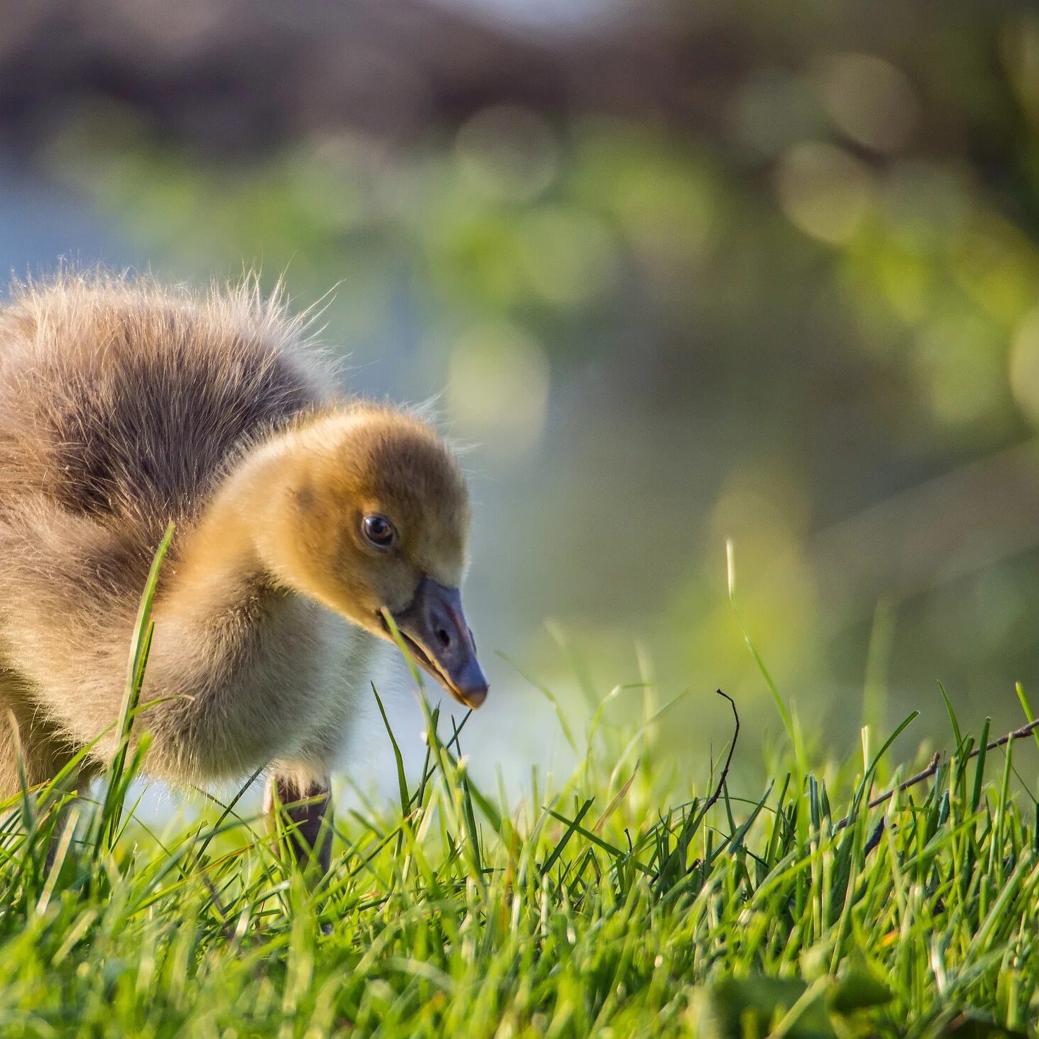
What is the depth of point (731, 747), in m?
3.925
